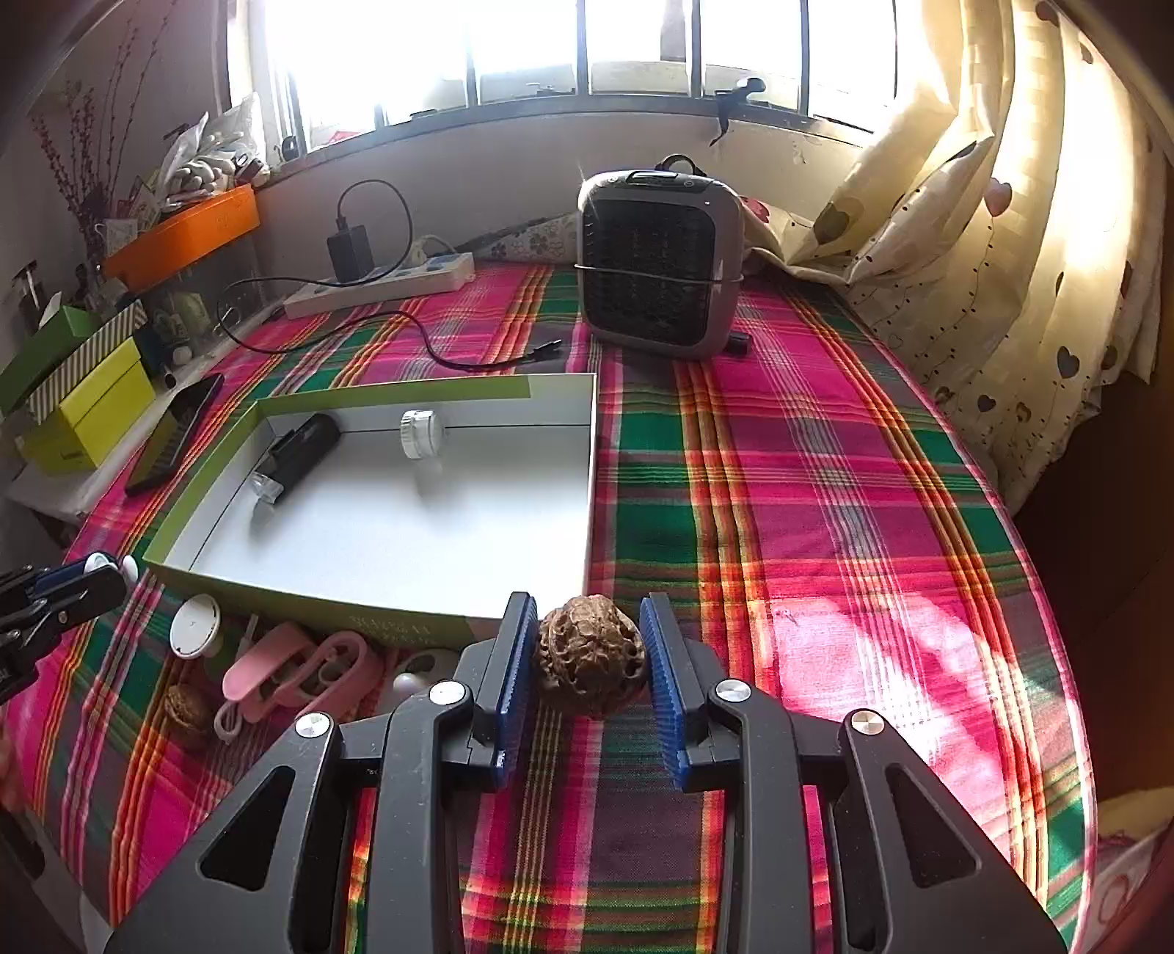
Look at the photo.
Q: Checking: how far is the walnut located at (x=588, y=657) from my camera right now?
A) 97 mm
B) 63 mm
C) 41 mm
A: A) 97 mm
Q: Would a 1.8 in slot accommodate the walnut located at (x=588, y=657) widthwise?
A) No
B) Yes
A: B) Yes
